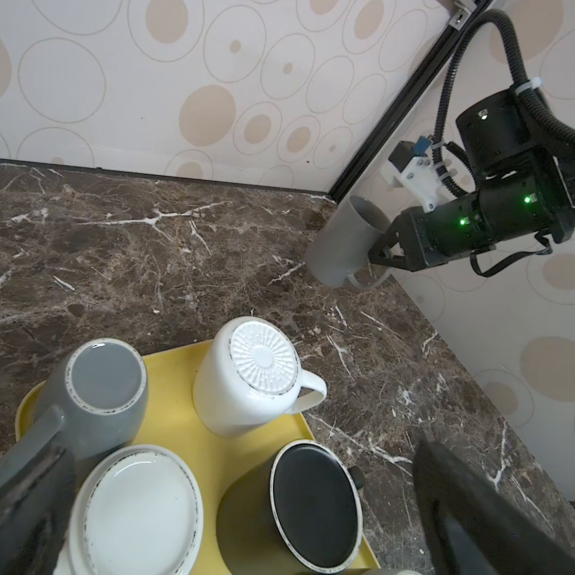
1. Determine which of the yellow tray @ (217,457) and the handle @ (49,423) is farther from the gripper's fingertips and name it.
yellow tray
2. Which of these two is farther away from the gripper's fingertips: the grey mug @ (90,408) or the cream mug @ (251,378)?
cream mug
